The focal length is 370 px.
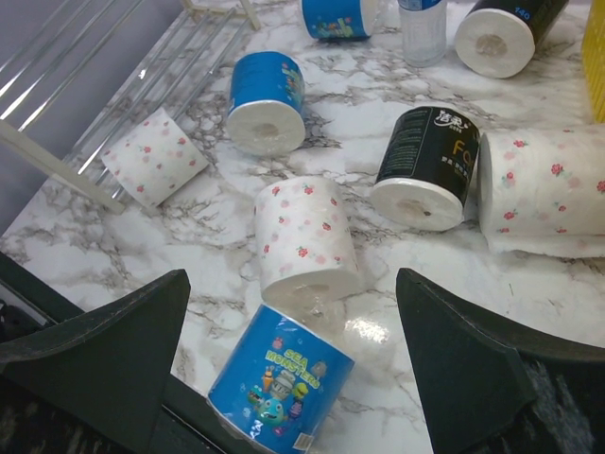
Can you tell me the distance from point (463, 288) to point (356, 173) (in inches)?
8.08

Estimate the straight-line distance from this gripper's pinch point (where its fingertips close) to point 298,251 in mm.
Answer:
219

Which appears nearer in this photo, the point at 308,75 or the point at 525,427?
the point at 525,427

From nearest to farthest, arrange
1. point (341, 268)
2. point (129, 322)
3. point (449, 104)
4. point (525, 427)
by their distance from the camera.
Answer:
point (525, 427)
point (129, 322)
point (341, 268)
point (449, 104)

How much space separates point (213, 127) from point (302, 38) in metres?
0.238

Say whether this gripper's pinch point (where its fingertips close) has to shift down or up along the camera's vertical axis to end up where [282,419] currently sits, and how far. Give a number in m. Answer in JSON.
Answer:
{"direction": "down", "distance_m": 0.139}

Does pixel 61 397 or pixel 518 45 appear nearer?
pixel 61 397

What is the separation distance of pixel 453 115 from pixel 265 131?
25.0 centimetres

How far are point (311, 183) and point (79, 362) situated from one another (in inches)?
13.48

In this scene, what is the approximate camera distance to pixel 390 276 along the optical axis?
17.09 inches

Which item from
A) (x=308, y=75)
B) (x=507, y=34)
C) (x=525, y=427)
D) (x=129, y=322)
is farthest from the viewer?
(x=308, y=75)

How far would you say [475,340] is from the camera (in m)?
0.079

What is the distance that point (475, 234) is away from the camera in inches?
16.82

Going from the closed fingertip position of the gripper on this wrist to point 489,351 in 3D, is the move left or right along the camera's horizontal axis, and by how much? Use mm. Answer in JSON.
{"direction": "right", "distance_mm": 43}

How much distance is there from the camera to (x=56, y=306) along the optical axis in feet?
1.869

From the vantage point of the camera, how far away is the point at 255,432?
30.1 centimetres

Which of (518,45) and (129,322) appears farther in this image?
(518,45)

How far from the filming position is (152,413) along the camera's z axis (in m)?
0.114

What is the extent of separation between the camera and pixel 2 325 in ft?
1.775

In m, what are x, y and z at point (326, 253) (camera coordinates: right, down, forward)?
(0.021, 0.024, 0.365)

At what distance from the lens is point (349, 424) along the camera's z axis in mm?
378

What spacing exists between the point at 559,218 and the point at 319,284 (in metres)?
0.234

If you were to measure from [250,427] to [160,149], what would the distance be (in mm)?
384

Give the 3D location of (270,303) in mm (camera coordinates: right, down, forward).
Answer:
(-36, 78, 394)

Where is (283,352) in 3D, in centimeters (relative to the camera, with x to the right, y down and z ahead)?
(-1.9, 10.7, 32.3)

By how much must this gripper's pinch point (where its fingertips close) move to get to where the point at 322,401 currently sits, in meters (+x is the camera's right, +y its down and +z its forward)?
(0.022, 0.132, 0.176)

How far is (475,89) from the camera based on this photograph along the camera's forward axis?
0.517 meters
